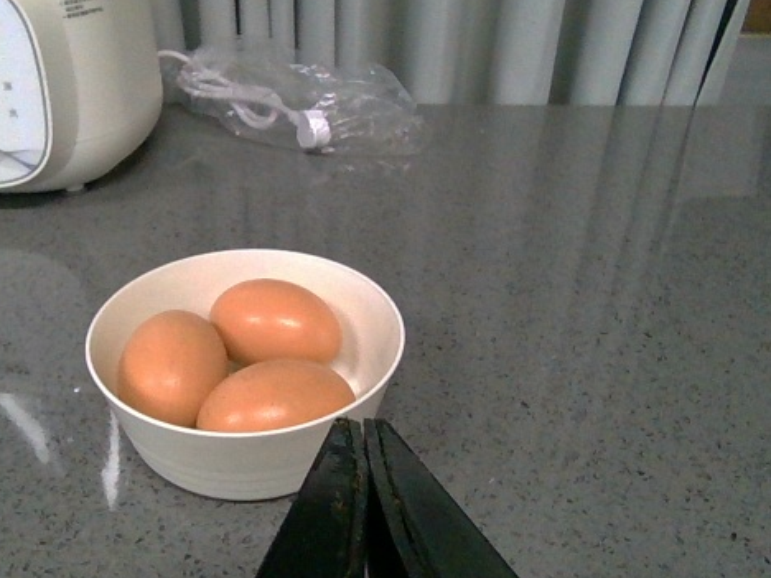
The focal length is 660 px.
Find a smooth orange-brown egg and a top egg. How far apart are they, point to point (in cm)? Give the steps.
Smooth orange-brown egg: at (280, 392), depth ≈ 21.8 cm
Top egg: at (266, 318), depth ≈ 26.7 cm
Gap across the image ≈ 2.4 cm
Depth gap = 26.7 − 21.8 = 4.9 cm
Straight-line distance = √(gap across the image² + depth gap²) = √(2.4² + 4.9²) = 5.5 cm
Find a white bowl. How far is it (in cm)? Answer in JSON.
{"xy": [241, 466], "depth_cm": 21.0}
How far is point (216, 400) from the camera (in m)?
0.22
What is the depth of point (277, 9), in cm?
63.4
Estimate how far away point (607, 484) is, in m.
0.24
